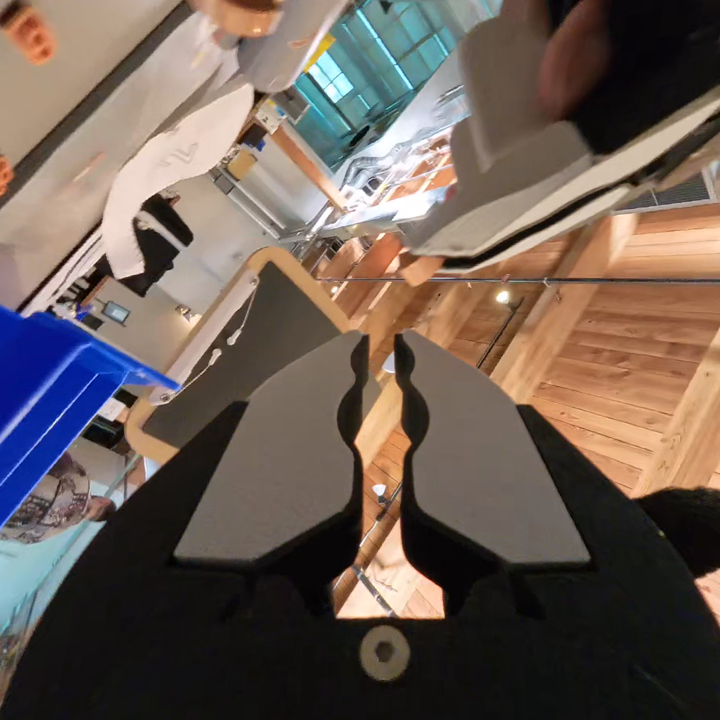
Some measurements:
Question: From the camera, how far is pixel [652, 64]?
Answer: 10.4 cm

Question: Can you tell me which is farther away, pixel [92, 217] or pixel [278, 99]?
Answer: pixel [278, 99]

Question: When you look at this photo, can you tell me which of the two, pixel [625, 292] or pixel [299, 310], is positioned farther away from the camera that took it?
Answer: pixel [625, 292]

Question: Would you say pixel [17, 281] is behind pixel [81, 147], depth-wise, from the camera's view? Reply YES or NO.
Answer: YES

Question: For the log: distance between pixel [278, 99] and pixel [652, 64]?
Answer: 444.6 cm

Question: how far pixel [17, 281] from pixel [299, 310]
Answer: 39.4 cm

